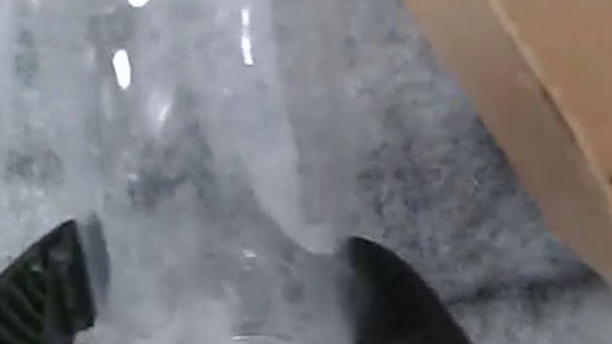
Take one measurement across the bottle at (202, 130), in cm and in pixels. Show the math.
Real size ≈ 4.8 cm
Edge pixels: (67, 138), (346, 123)
Size in the image = √((346 − 67)² + (138 − 123)²) = 279 px
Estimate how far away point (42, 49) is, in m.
0.118
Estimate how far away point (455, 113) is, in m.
0.129
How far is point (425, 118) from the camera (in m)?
0.129
